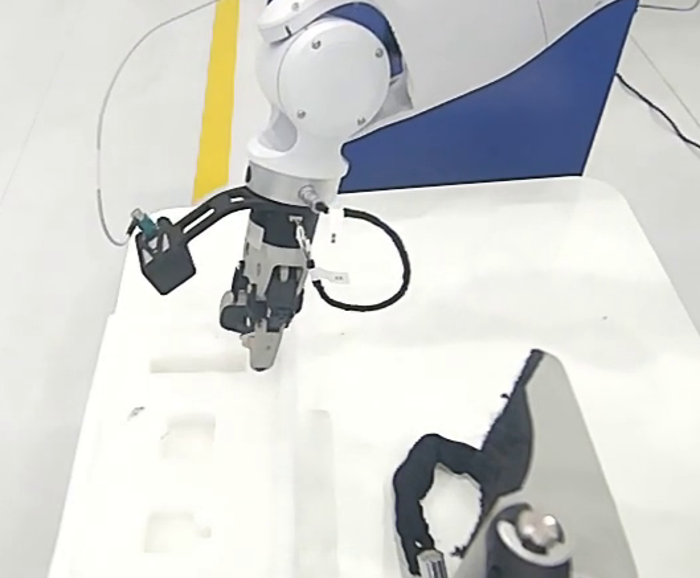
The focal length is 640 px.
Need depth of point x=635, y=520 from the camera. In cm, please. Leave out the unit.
55.6

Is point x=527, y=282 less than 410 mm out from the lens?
no

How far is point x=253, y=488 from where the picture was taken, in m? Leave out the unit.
0.521

